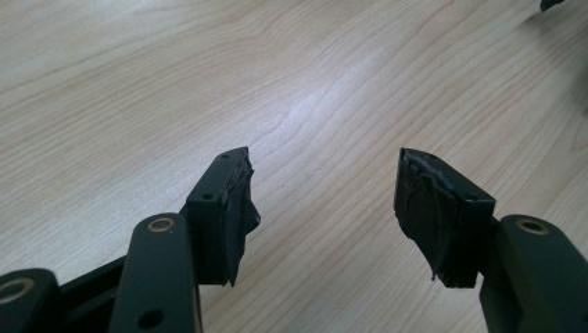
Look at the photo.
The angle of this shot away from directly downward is 19 degrees.
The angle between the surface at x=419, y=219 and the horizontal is 85 degrees.
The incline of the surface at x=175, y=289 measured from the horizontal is 50 degrees.
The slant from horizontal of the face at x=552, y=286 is 50 degrees.
